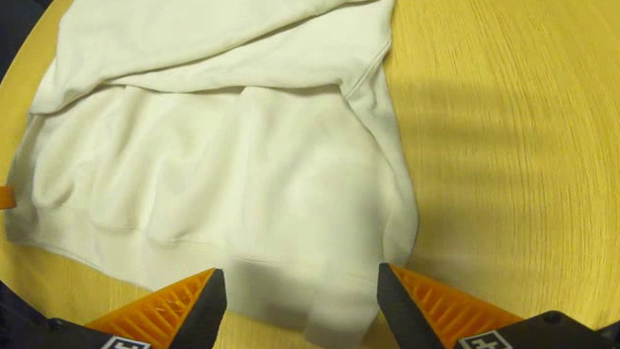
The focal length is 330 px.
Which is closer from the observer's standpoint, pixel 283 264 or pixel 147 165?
pixel 283 264

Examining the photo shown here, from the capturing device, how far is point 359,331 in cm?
17.4

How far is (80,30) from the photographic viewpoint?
31.8 cm

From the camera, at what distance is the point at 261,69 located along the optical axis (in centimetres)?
22.7

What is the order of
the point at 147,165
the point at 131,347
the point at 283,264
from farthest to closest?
the point at 147,165 > the point at 283,264 > the point at 131,347

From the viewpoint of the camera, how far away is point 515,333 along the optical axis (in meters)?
0.072

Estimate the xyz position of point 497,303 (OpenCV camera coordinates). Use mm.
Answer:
(120, 100, 165)

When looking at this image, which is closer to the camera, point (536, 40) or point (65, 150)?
point (536, 40)

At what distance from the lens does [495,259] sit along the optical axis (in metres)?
0.175

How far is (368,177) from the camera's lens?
0.203 m

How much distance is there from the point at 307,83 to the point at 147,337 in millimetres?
192

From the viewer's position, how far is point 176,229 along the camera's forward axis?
213mm

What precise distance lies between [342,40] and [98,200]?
0.836 feet

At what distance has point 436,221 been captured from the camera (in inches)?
7.56

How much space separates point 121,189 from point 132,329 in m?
0.176

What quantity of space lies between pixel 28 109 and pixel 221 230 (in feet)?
1.311

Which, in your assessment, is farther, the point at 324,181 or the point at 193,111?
the point at 193,111

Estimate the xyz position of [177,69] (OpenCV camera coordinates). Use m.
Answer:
(-0.124, -0.107, 0.262)

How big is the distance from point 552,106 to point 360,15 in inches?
7.17

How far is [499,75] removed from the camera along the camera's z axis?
0.679 ft

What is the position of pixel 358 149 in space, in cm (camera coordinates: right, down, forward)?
(3.2, -1.8, 21.0)

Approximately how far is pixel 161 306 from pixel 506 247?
0.197 meters

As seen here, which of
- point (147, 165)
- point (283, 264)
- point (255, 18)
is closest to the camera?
point (283, 264)
